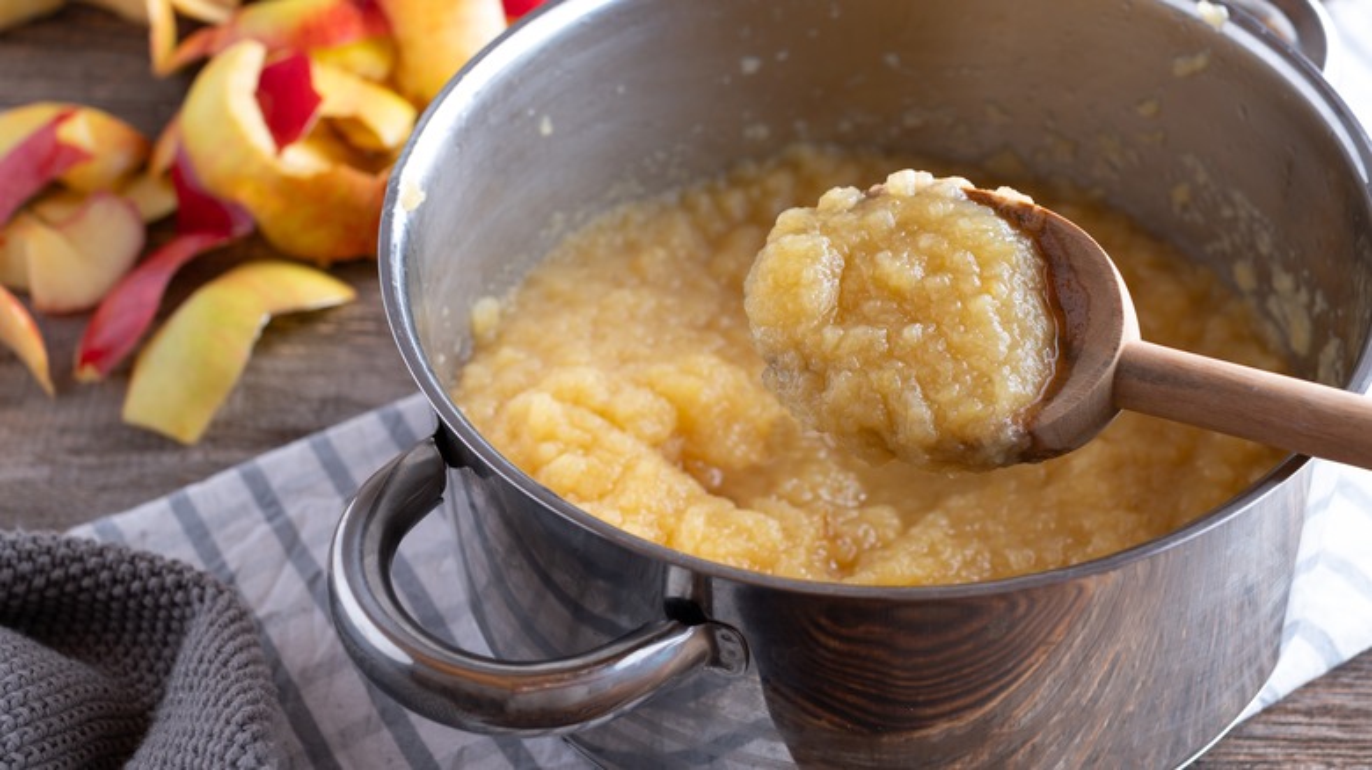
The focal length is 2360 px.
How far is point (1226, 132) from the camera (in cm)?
58.7
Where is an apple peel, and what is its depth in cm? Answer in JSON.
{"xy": [217, 343], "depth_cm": 63.9}
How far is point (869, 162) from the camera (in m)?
0.65
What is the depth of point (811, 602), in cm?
44.4
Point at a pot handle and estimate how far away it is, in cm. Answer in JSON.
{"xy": [474, 674], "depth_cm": 45.0}
